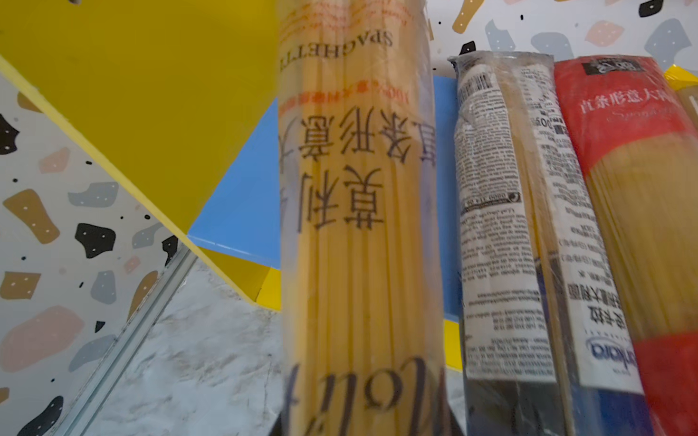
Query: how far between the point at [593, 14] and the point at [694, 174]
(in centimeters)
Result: 24.0 centimeters
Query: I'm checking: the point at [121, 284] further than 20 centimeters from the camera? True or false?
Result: true
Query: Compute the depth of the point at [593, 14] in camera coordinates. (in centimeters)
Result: 31.1 centimeters
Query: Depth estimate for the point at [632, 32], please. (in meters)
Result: 0.308 meters
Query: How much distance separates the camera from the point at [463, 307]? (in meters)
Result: 0.166 meters
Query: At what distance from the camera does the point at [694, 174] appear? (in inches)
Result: 6.4 inches
